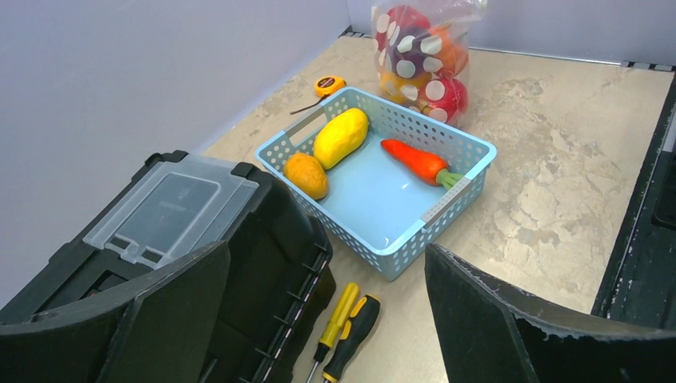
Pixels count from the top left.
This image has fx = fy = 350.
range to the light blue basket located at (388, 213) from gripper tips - 361 mm
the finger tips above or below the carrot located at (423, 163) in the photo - below
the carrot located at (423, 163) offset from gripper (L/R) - 126 mm right
